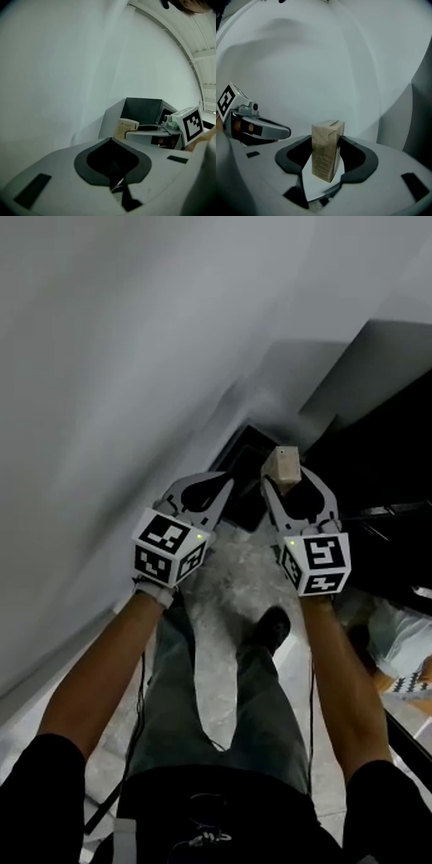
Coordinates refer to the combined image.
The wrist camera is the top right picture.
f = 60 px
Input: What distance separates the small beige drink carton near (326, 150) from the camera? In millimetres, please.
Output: about 96 millimetres
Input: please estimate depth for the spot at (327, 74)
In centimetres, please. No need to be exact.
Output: about 30 centimetres
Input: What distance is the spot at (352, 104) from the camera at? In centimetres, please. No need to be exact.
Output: about 39 centimetres
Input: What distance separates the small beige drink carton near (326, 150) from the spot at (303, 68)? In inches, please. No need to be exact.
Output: about 12 inches
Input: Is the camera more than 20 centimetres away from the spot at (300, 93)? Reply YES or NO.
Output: YES
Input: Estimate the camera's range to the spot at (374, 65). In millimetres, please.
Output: about 250 millimetres
